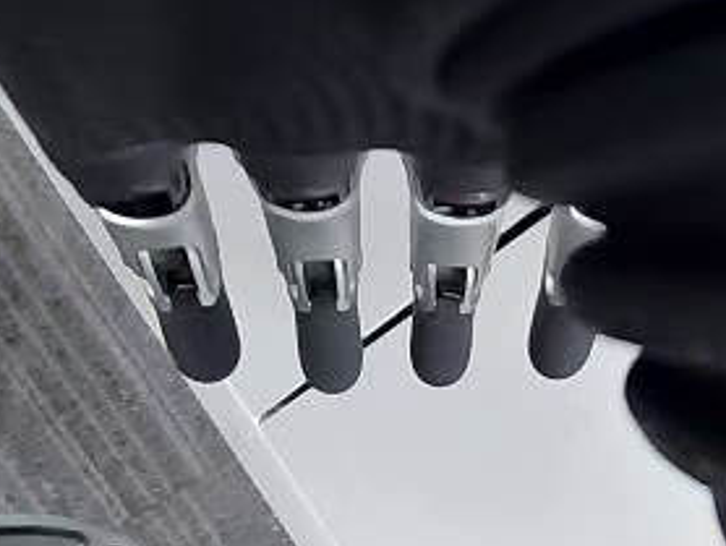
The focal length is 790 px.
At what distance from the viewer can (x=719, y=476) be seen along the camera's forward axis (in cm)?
6.0

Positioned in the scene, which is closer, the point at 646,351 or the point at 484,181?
the point at 646,351

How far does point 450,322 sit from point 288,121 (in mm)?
91

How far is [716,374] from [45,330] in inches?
22.92

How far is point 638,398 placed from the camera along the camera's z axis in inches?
2.76

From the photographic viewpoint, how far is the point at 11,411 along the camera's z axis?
567 millimetres

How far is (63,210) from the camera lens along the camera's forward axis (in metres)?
0.61

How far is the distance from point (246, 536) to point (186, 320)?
47.8 centimetres

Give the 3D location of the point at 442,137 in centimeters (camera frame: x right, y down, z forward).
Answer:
(0.8, -1.3, 8.1)

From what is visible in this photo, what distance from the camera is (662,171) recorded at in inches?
2.26

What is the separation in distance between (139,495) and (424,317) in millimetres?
471

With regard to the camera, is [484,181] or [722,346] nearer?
[722,346]

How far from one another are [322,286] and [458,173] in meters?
0.04

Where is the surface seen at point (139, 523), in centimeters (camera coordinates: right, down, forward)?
(-16.2, 18.2, 57.7)

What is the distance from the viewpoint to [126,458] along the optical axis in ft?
1.92

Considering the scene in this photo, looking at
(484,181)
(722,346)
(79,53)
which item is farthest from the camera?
(484,181)

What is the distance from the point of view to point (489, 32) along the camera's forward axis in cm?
6.3

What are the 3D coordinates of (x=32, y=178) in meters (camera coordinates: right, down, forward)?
(-0.224, -0.058, 0.611)

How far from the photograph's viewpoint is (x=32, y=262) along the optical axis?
597mm

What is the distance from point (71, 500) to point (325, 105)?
552 millimetres

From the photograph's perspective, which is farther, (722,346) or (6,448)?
(6,448)

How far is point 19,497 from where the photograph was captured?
0.55m

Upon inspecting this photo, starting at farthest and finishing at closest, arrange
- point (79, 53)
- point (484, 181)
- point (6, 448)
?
point (6, 448) → point (484, 181) → point (79, 53)
